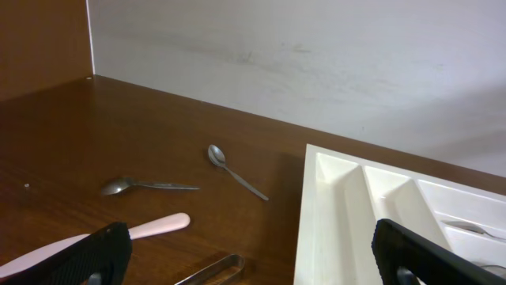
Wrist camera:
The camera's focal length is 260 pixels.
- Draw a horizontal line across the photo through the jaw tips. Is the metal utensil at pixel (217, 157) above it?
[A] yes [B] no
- A
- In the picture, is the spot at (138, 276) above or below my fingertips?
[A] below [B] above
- A
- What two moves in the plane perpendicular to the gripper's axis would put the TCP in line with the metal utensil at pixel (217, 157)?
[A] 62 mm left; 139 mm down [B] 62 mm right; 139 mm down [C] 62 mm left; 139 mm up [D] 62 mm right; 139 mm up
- A
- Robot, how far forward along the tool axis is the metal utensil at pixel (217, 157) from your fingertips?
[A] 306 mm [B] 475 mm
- A
